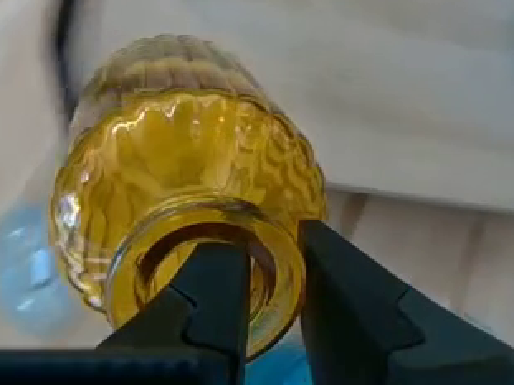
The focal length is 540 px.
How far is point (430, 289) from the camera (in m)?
0.401
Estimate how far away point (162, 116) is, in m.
0.103
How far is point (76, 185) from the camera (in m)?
0.106
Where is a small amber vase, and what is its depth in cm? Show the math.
Position in the image: (187, 172)
Edge pixels: (66, 159), (301, 220)
Size in pixels = sqrt((301 - 66)^2 + (220 - 159)^2) = 243 px
True size ≈ 4.9 cm
Distance from the camera = focal length * true size / size in pixels = 540 * 4.9 / 243 = 10.9 cm
